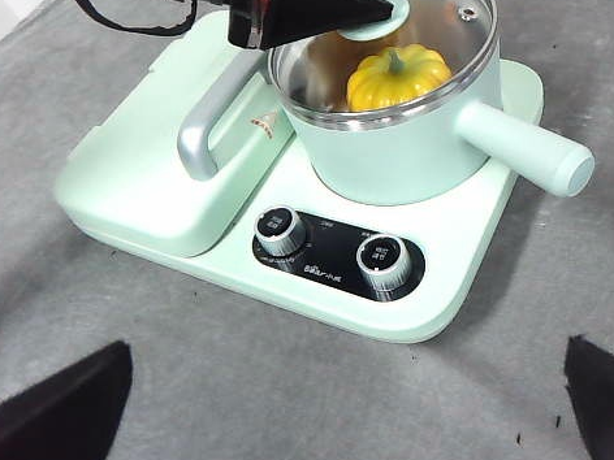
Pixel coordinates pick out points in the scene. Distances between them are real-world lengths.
Please determine how far apart the point at [215, 211] and the point at [536, 342] are. Roughly is fine. -> 0.24 m
What's the z-distance of the point at [536, 342] from the camera? Roughly is fine. -> 0.38 m
Estimate depth: the point at [275, 308]. Roughly is fine. -> 0.47 m
Could you tell me how far apart the point at [589, 27] and the point at [588, 109] really are? Roughly is fine. -> 0.11 m
Looking at this photo, is the point at [376, 233] farther from the camera than the point at [589, 27]? Return a boolean. -> false
Depth comparison between the point at [215, 211] and the point at [435, 113]: which is farther? -> the point at [215, 211]
How far is the point at [275, 308] located from the point at [435, 113]? Roughly is fine. -> 0.20 m
